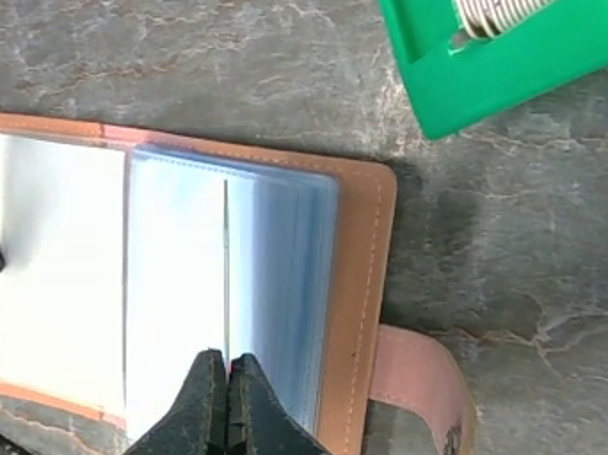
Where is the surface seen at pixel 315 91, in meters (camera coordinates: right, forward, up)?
(0.003, 0.188, 0.035)

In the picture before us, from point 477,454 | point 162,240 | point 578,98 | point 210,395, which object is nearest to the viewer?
point 210,395

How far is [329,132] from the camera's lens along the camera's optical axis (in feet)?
0.617

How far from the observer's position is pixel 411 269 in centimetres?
18.4

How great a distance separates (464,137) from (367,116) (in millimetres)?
25

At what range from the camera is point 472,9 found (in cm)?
11.4

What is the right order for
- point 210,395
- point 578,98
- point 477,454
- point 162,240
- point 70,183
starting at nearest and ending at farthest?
point 210,395 < point 578,98 < point 477,454 < point 162,240 < point 70,183

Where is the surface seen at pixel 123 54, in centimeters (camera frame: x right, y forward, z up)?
(-5.5, 21.4, 5.3)

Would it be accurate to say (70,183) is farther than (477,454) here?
Yes

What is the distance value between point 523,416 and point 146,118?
13.6 cm

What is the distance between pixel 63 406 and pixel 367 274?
13.1 cm

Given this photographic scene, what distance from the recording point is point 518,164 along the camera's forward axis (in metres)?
0.169

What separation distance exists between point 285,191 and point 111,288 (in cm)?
7.7

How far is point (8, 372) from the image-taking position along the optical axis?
248mm

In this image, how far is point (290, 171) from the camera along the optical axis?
190 mm

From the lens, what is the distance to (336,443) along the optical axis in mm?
196

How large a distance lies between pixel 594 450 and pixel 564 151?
7.2 centimetres

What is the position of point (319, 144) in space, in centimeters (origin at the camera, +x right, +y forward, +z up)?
(0.4, 19.0, 2.2)

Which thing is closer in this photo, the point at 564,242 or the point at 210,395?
the point at 210,395

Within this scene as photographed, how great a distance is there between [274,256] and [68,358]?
9.8 cm

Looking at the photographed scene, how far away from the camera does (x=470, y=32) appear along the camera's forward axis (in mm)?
116

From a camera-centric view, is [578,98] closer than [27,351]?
Yes

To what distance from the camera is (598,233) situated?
0.536 feet
